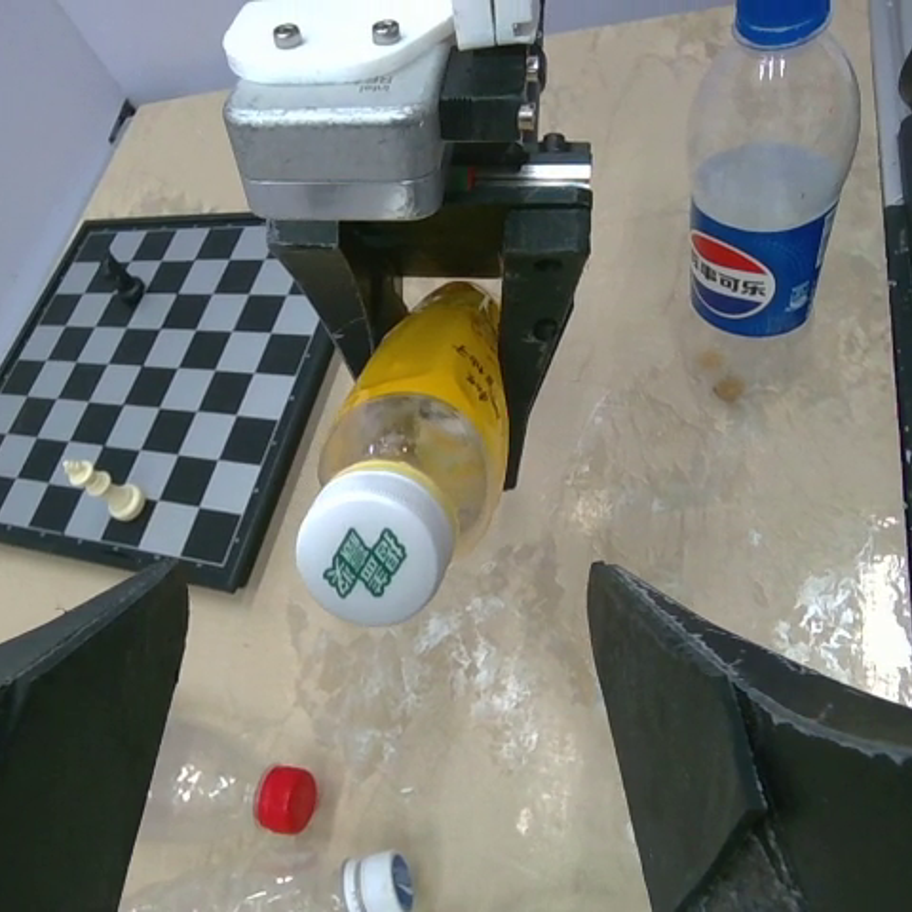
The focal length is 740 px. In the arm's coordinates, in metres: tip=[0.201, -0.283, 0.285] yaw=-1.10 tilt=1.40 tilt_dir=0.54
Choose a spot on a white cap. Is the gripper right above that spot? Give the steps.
White cap: pixel (379, 536)
Going straight down, the gripper lands at: (385, 584)
Gap right in the picture ~ 0.004 m
Gap up in the picture ~ 0.005 m
Picture right, in the arm's axes = (cos(yaw), sin(yaw)) = (cos(-1.10), sin(-1.10)) = (0.454, -0.891)
Picture up, in the arm's axes = (-sin(yaw), cos(yaw)) = (0.891, 0.454)
Move = gap right * picture right + gap up * picture up = 0.004 * (0.454, -0.891) + 0.005 * (0.891, 0.454) = (0.006, -0.001) m
Target = tip + move = (0.201, -0.283) + (0.006, -0.001) = (0.207, -0.284) m
Distance to move = sqrt(0.006**2 + (-0.001)**2) = 0.006 m
Lined up (within 0.02 m)? 0.006 < 0.02, so yes
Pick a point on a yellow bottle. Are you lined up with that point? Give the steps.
Yellow bottle: pixel (411, 470)
Going straight down, the gripper lands at: (385, 584)
Gap right in the picture ~ 0.009 m
Gap up in the picture ~ 0.020 m
Picture right, in the arm's axes = (cos(yaw), sin(yaw)) = (cos(-1.10), sin(-1.10)) = (0.454, -0.891)
Picture up, in the arm's axes = (-sin(yaw), cos(yaw)) = (0.891, 0.454)
Move = gap right * picture right + gap up * picture up = 0.009 * (0.454, -0.891) + 0.020 * (0.891, 0.454) = (0.022, 0.001) m
Target = tip + move = (0.201, -0.283) + (0.022, 0.001) = (0.223, -0.282) m
Distance to move = sqrt(0.022**2 + 0.001**2) = 0.022 m
Lined up (within 0.02 m)? 0.022 >= 0.02, so no
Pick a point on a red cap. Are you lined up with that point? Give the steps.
Red cap: pixel (285, 806)
Going straight down, the gripper lands at: (385, 584)
Gap right in the picture ~ -0.142 m
Gap up in the picture ~ -0.013 m
Picture right, in the arm's axes = (cos(yaw), sin(yaw)) = (cos(-1.10), sin(-1.10)) = (0.454, -0.891)
Picture up, in the arm's axes = (-sin(yaw), cos(yaw)) = (0.891, 0.454)
Move = gap right * picture right + gap up * picture up = -0.142 * (0.454, -0.891) + (-0.013) * (0.891, 0.454) = (-0.076, 0.121) m
Target = tip + move = (0.201, -0.283) + (-0.076, 0.121) = (0.125, -0.162) m
Distance to move = sqrt((-0.076)**2 + 0.121**2) = 0.143 m
Lined up (within 0.02 m)? 0.143 >= 0.02, so no
